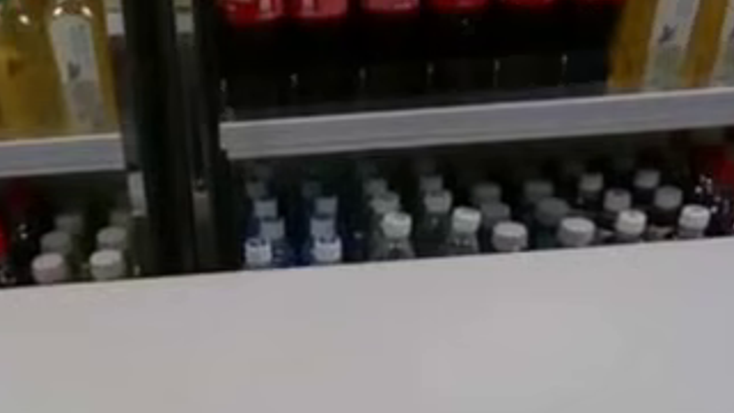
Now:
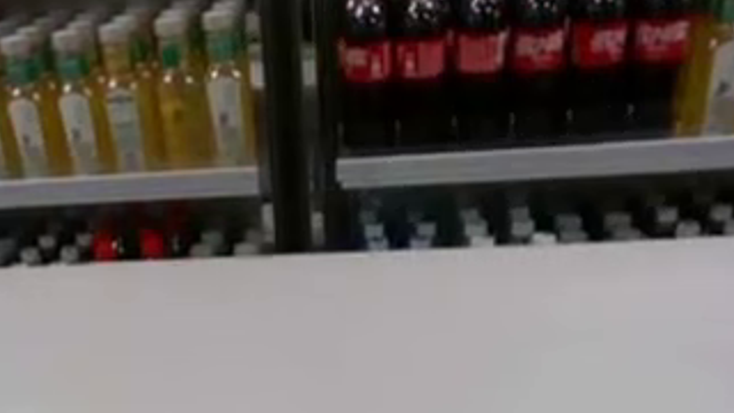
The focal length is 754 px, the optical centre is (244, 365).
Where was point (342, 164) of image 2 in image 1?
[227, 128]
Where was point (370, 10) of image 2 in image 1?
out of view
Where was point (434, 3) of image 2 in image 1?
out of view
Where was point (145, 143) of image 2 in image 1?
out of view
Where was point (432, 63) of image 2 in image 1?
out of view
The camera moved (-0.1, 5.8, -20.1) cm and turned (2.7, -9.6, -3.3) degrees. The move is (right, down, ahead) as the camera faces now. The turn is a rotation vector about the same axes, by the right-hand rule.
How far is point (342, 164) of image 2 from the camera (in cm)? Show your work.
Same point in image 1: (227, 128)
Lens distortion: small
Corrected for the turn = (227, 128) rotated by (-2.7, 9.6, 3.3) degrees = (366, 167)
Disparity in x = 366 - 342 = 24 px
Pixels from centre = 366 - 244 = 122 px
Depth = (focal length * move right - pixels from centre * move ahead) / disparity = (754 * (-0.1) - 122 * (-20.1)) / 24 = (-75.4 - (-2452.2)) / 24 = 2376.8 / 24 = 99.0 cm
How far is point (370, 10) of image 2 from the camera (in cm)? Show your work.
Same point in image 1: out of view, so can't triangulate
Estimated depth ~ 92.8 cm
